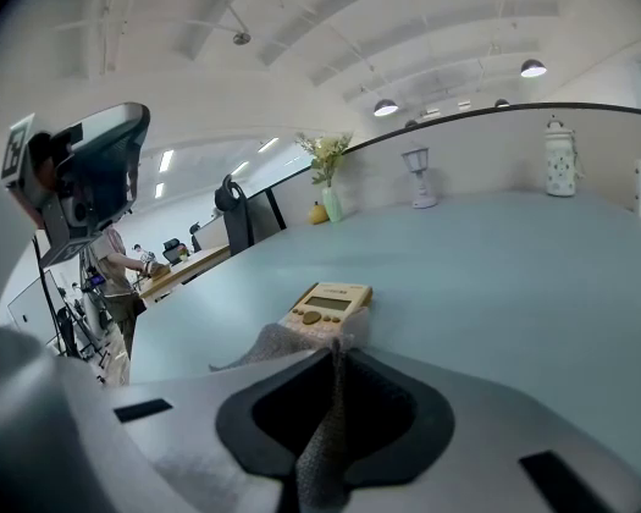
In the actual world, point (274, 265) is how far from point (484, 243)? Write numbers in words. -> seventeen inches
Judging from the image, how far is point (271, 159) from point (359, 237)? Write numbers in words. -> two hundred sixty-two inches
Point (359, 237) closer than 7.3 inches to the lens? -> no
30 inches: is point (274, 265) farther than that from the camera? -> no
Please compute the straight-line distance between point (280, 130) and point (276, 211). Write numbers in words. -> one hundred fourteen inches
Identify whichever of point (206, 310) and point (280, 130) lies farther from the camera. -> point (280, 130)
